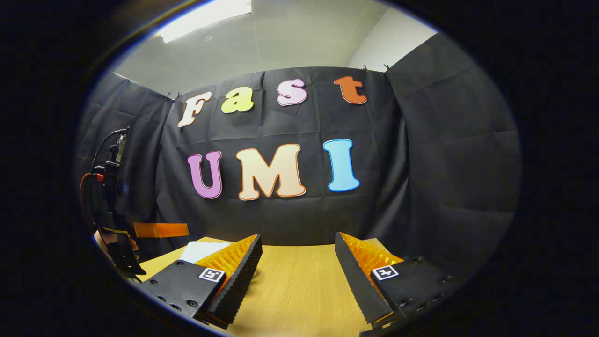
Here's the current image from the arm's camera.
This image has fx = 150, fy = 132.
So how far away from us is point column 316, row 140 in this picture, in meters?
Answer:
About 0.833 m
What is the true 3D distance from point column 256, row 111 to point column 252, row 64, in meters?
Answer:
About 2.193 m
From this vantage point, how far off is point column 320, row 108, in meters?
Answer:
About 0.863 m
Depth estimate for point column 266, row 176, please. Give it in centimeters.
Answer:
About 81.0 cm
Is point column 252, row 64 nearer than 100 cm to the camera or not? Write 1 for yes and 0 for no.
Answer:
0
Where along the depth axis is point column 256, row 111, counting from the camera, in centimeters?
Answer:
About 89.0 cm
